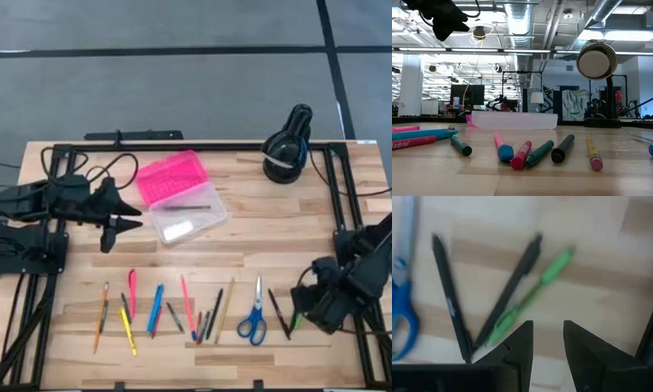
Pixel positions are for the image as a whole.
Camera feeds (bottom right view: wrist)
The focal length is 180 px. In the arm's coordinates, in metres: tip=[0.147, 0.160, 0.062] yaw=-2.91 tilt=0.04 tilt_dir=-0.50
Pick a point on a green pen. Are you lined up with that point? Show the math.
Green pen: pixel (531, 295)
Spot straight below the gripper: (543, 289)
Offset right in the picture ≈ -0.013 m
Offset up in the picture ≈ -0.006 m
Picture right, in the arm's axes = (cos(yaw), sin(yaw)) = (cos(-2.91), sin(-2.91)) = (-0.973, -0.230)
Picture up, in the arm's axes = (-sin(yaw), cos(yaw)) = (0.230, -0.973)
Move = offset right × picture right + offset up × picture up = -0.013 × (-0.973, -0.230) + (-0.006) × (0.230, -0.973) = (0.011, 0.009) m
New position = tip + move = (0.147, 0.160) + (0.011, 0.009) = (0.158, 0.169) m
Distance to move = √(0.011² + 0.009²) = 0.014 m
Lined up (within 0.02 m)? 0.014 < 0.02, so yes
